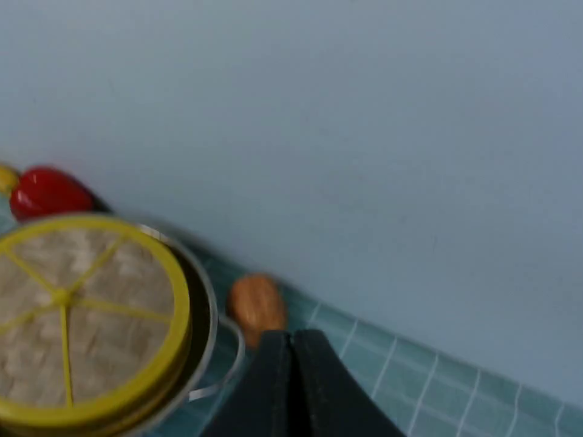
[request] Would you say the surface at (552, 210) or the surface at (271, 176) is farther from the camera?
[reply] The surface at (271, 176).
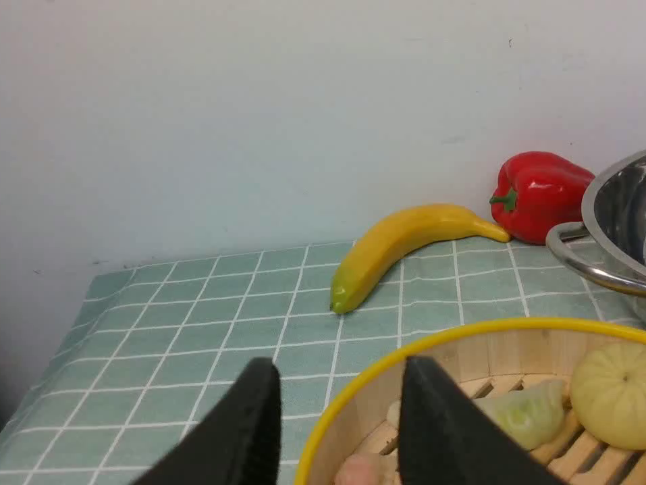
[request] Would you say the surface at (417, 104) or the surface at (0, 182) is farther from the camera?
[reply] The surface at (0, 182).
